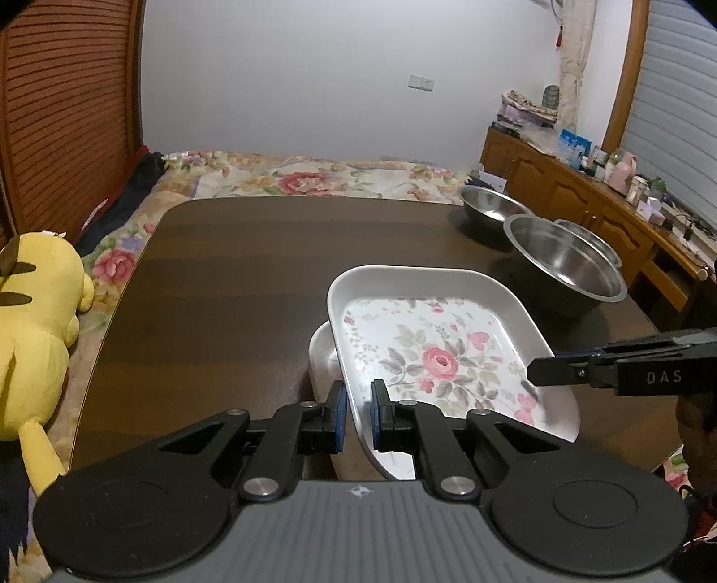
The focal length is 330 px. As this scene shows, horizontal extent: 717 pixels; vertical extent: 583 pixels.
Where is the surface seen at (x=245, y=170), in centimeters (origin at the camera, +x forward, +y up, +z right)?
(119.4, 57.1, -47.0)

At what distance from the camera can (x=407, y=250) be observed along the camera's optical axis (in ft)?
1.251

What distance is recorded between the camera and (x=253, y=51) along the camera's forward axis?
1425mm

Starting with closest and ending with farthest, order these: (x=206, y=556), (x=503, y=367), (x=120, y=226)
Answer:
(x=206, y=556), (x=503, y=367), (x=120, y=226)

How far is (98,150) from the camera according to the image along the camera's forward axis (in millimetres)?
692

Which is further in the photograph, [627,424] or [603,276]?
[603,276]

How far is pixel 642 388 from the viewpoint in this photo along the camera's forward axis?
0.427 ft

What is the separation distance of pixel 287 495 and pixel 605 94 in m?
2.407

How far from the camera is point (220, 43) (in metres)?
1.330

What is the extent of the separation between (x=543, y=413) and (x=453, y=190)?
132.7 centimetres

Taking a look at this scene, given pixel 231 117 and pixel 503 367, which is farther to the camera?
pixel 231 117

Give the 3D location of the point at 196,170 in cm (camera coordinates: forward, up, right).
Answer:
(106.7, 54.0, -62.7)

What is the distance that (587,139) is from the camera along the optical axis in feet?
5.129

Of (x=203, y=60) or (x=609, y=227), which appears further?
(x=203, y=60)

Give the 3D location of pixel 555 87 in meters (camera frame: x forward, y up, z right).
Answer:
(1.688, 1.614, 1.364)

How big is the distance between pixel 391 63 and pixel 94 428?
222.7 cm

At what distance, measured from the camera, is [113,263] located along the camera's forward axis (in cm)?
59.4

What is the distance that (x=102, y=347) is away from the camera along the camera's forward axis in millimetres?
220

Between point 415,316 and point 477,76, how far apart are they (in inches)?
91.60

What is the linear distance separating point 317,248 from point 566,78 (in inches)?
90.03

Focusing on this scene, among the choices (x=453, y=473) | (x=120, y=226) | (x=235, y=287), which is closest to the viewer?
(x=453, y=473)

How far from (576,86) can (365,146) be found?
151.7cm

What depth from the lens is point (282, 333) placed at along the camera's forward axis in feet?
0.867
